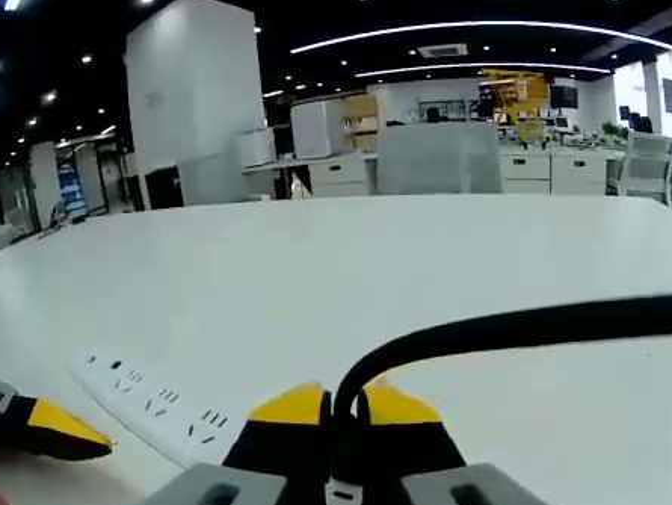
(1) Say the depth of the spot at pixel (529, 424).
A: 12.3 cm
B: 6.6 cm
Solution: A
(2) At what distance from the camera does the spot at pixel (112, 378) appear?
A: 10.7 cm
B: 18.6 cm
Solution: B
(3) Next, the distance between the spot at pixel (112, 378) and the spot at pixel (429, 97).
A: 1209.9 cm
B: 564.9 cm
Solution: B
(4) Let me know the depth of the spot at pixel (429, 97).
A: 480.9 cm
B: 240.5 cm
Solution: A
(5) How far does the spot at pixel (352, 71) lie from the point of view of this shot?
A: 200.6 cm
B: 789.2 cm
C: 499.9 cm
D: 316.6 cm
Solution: C
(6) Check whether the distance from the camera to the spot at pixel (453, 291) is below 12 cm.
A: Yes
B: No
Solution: B
